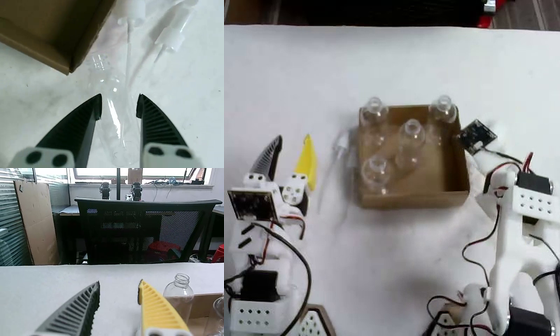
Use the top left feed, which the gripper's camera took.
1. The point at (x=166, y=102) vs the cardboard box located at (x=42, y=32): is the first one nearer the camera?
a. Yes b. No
b
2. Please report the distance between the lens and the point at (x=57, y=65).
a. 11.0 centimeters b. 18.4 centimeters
a
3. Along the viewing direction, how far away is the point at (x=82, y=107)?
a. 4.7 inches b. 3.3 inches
a
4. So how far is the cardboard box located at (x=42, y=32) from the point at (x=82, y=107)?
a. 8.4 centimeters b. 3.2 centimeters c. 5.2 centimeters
a
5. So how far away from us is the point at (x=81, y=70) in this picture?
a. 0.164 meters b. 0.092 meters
a
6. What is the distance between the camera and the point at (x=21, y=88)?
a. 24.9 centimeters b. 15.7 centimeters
b
